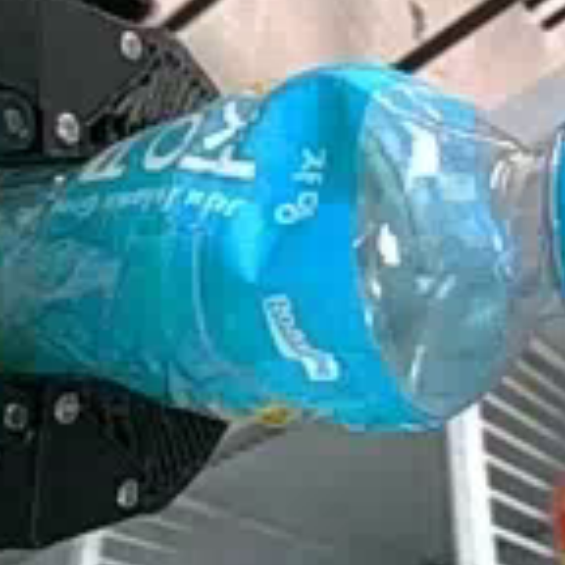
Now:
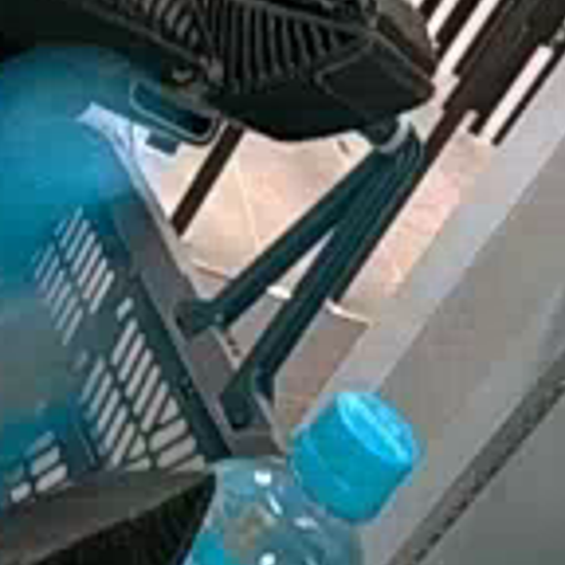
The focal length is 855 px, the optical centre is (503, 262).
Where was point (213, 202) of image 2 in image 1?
[232, 8]
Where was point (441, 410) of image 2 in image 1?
hidden
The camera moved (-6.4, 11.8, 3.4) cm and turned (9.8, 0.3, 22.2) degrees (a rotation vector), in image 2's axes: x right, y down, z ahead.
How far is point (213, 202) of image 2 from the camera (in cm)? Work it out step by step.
In image 1: (232, 8)
Lens distortion: small
With the camera's turn undone = (232, 8) rotated by (-9.8, -0.3, -22.2) degrees = (187, 275)
Parallax in y = 275 - 202 = 73 px
Pixels from centre = 275 - 262 = 13 px
Depth = (focal length × move down - pixels from centre × move ahead) / parallax = (855 × 11.8 - 13 × 3.4) / 73 = (10089 - 44.2) / 73 = 10044.8 / 73 = 137.6 cm
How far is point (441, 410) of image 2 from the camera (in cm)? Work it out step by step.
In image 1: hidden, so can't triangulate
Depth by eye ≈ 42.8 cm
